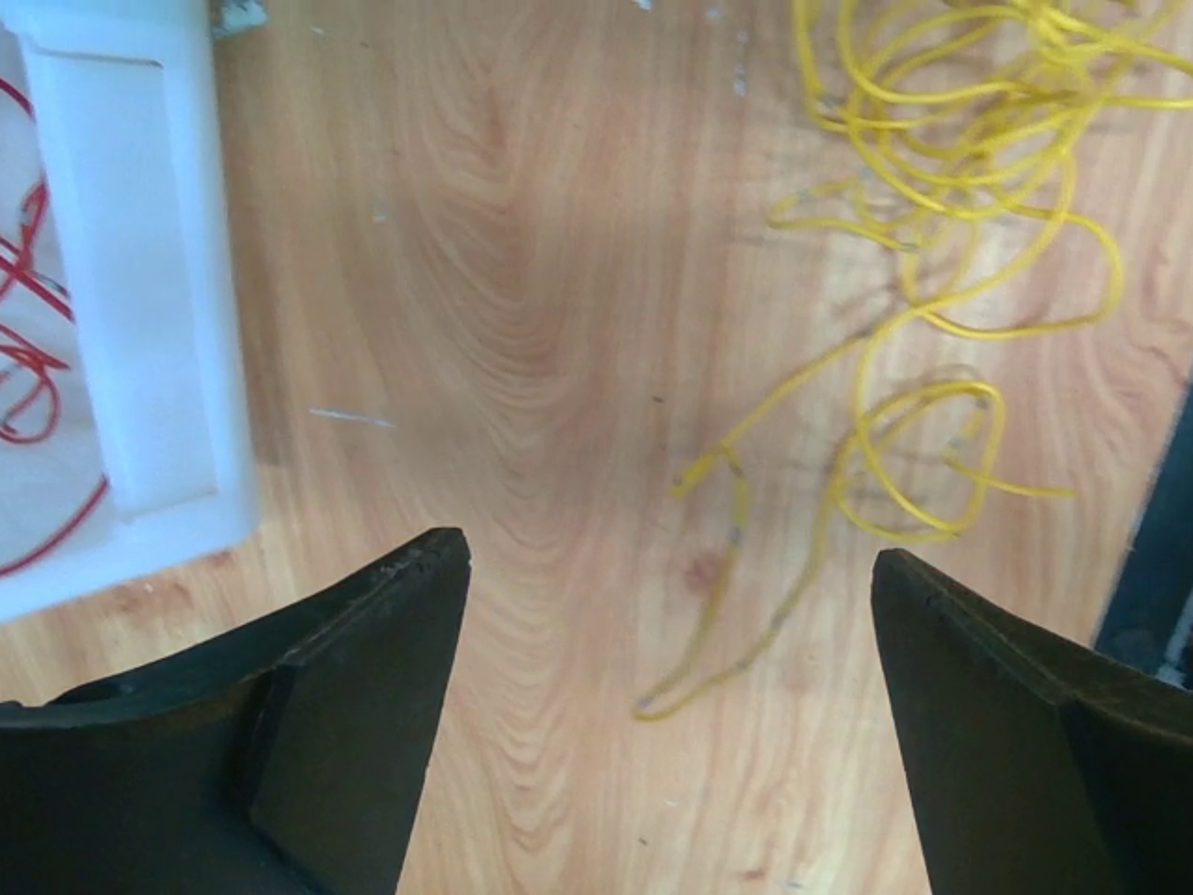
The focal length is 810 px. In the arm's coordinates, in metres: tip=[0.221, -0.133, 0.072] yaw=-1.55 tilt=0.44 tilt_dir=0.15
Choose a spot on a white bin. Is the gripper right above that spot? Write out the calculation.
White bin: pixel (62, 448)
Spot straight below the gripper: (688, 422)
Error right in the picture ≈ -0.155 m
Error up in the picture ≈ -0.005 m
Picture right, in the arm's axes = (cos(yaw), sin(yaw)) = (cos(-1.55), sin(-1.55)) = (0.021, -1.000)
Picture up, in the arm's axes = (-sin(yaw), cos(yaw)) = (1.000, 0.021)
Move = error right · picture right + error up · picture up = -0.155 · (0.021, -1.000) + (-0.005) · (1.000, 0.021) = (-0.008, 0.155) m
Target = tip + move = (0.221, -0.133) + (-0.008, 0.155) = (0.213, 0.022) m
Distance to move = √((-0.008)² + 0.155²) = 0.155 m
Lined up (within 0.02 m)? 0.155 ≥ 0.02, so no
